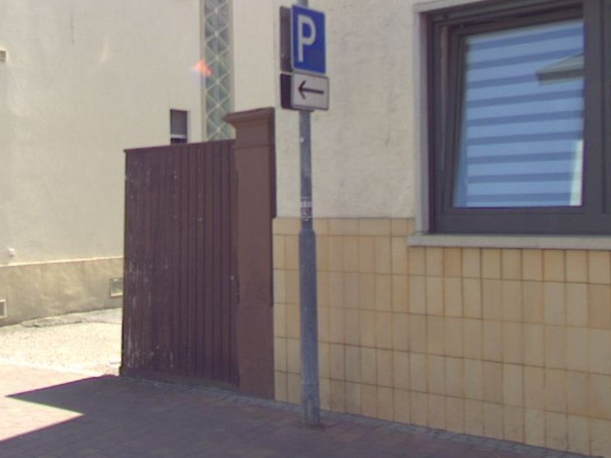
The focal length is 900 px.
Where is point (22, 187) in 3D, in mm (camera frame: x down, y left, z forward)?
(-565, 4012, 12337)

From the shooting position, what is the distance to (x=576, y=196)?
220 inches

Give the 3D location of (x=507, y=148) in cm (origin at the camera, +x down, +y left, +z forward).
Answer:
(-49, -123, 602)

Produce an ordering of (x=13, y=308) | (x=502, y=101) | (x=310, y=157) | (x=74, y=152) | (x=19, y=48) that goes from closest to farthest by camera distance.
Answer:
(x=502, y=101) → (x=310, y=157) → (x=13, y=308) → (x=19, y=48) → (x=74, y=152)

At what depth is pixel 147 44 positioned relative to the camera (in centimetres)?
1457

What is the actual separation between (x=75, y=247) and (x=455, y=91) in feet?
27.1

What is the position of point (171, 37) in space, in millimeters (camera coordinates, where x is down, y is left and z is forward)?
(-3175, 2277, 15083)

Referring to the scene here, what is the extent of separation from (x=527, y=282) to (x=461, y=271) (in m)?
0.41

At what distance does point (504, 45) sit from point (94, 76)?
339 inches

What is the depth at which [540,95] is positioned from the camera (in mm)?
6096

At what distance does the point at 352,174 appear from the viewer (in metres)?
6.47

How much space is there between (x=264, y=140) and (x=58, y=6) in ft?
23.7

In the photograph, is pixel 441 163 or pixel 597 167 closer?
pixel 597 167

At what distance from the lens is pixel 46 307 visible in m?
9.63

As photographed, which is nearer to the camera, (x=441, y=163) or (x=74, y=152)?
(x=441, y=163)

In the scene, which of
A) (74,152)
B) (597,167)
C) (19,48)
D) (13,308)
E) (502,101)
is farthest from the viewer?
(74,152)

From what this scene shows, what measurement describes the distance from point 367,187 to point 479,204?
800 mm

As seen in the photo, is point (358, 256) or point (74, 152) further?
point (74, 152)

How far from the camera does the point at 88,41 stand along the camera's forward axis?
13.4m

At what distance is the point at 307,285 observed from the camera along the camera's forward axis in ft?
21.9

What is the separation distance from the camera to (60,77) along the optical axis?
508 inches

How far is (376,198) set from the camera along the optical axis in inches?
250

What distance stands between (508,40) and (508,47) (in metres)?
0.04
